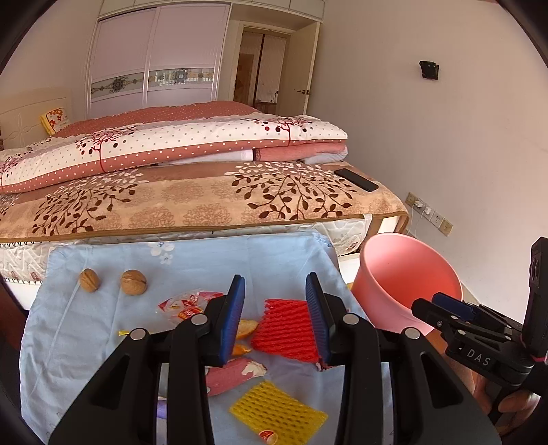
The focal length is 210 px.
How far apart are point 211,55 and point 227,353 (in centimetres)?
274.6

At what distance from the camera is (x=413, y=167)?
1236 mm

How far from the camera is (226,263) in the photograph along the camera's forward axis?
1.040 feet

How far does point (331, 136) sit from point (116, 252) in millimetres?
714

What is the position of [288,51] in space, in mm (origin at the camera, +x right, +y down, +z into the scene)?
(217, -2745, 2484)

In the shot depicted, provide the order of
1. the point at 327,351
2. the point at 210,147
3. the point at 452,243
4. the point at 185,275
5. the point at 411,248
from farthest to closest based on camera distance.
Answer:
1. the point at 452,243
2. the point at 210,147
3. the point at 411,248
4. the point at 185,275
5. the point at 327,351

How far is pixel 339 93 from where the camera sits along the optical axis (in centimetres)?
182.7

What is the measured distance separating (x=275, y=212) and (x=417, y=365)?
44.6cm

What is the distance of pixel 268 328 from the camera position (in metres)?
0.21

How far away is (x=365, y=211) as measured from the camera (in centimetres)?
56.9

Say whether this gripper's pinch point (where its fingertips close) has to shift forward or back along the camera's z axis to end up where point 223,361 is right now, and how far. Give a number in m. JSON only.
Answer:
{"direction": "back", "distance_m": 0.066}

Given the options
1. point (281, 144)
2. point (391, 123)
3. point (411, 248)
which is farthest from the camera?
point (391, 123)

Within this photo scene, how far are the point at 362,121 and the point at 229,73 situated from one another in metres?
2.03

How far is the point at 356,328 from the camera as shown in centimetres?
7.1

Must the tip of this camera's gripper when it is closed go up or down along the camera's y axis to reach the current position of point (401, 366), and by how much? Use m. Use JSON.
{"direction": "down", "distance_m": 0.018}

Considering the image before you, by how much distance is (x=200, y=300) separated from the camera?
218 mm

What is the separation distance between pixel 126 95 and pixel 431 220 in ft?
10.63

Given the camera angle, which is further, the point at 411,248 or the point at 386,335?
the point at 411,248

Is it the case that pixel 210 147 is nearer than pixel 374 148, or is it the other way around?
pixel 210 147

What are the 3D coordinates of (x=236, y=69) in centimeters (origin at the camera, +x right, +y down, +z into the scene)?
(-56.1, -228.9, 243.4)

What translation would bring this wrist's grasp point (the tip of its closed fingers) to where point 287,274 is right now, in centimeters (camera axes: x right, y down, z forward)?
(2.0, 3.9, 18.9)

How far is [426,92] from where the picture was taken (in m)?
0.96

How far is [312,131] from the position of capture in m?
0.66

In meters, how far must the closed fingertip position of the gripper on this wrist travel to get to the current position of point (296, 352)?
0.10

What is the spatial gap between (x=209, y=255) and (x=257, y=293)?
0.10 m

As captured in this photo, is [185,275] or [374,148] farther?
[374,148]

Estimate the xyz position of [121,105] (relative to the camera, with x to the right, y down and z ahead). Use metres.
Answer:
(-1.844, -1.445, 1.725)
